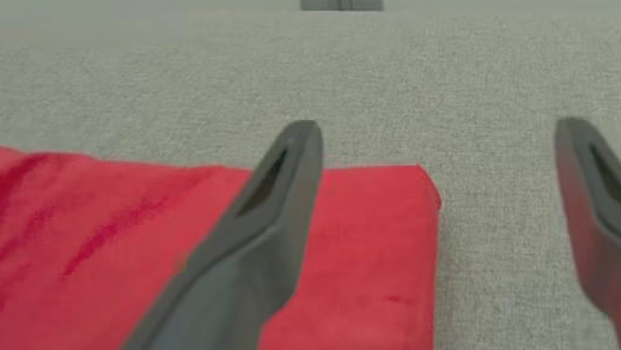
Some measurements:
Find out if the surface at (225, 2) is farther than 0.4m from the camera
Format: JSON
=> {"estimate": true}
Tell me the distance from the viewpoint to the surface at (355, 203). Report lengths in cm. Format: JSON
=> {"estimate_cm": 24.1}
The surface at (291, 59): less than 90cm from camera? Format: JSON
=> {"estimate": true}
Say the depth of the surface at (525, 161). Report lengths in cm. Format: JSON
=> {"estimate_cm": 28.4}
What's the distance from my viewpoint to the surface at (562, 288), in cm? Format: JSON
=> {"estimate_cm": 23.1}
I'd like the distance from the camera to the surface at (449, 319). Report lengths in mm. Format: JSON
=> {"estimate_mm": 234}
